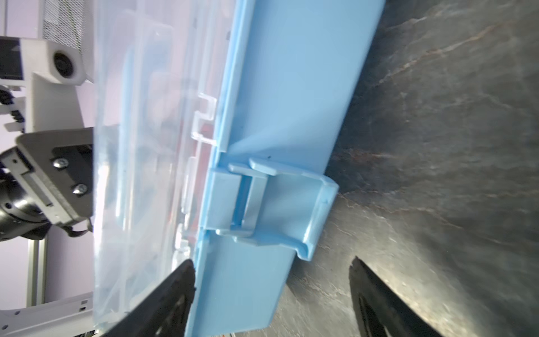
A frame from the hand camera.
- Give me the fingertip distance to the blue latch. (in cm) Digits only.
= 3.3
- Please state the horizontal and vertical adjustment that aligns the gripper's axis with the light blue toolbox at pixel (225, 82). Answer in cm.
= 2.0 to the left, 8.1 up
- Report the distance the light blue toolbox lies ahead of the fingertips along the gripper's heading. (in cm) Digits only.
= 2.6
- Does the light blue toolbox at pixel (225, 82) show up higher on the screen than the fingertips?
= yes
